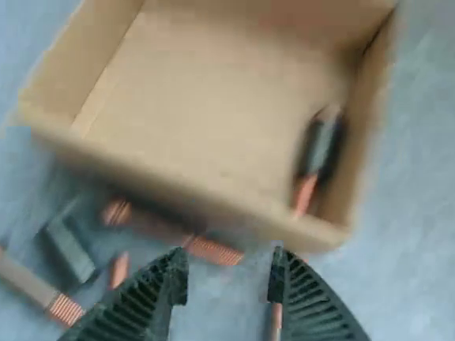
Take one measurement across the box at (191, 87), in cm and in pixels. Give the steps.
Actual span ≈ 15.7 cm
Opposite edges: (48, 50), (374, 134)
Span in pixels = √((374 - 48)² + (134 - 50)²) = 337 px
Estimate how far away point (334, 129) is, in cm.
20.0
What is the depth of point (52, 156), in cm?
19.9
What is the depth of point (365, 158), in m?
0.17
